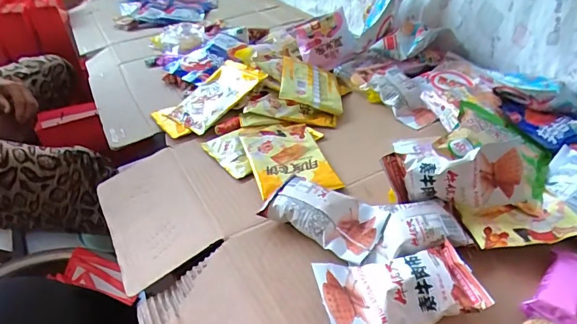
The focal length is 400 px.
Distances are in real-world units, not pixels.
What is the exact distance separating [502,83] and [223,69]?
44.8cm

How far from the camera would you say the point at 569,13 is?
1.767 ft

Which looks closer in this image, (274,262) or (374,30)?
(274,262)

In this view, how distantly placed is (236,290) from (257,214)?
87mm

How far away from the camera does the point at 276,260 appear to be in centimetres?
42.0

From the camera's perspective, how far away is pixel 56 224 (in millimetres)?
899

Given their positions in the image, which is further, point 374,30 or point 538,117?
point 374,30

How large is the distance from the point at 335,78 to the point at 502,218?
38.8 centimetres

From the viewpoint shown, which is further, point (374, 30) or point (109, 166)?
point (109, 166)

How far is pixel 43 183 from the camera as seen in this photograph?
2.753ft

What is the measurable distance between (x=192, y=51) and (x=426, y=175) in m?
0.563

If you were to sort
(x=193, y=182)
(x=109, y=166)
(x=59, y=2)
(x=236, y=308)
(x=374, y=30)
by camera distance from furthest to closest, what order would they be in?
(x=59, y=2)
(x=109, y=166)
(x=374, y=30)
(x=193, y=182)
(x=236, y=308)

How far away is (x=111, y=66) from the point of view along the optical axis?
890mm

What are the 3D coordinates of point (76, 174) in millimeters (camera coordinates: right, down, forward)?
(-453, 26, 852)

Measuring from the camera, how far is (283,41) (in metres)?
0.793

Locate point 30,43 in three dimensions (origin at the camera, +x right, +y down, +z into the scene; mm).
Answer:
(-745, -342, 1150)

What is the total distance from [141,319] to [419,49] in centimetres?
58.8

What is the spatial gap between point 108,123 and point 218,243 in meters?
0.384

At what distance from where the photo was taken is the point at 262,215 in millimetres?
447

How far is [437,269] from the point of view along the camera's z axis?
360 mm

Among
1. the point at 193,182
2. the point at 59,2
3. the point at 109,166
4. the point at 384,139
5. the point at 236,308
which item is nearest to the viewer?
the point at 236,308

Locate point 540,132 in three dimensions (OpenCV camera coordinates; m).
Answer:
(0.329, -0.038, 0.520)

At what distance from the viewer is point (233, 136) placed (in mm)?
590
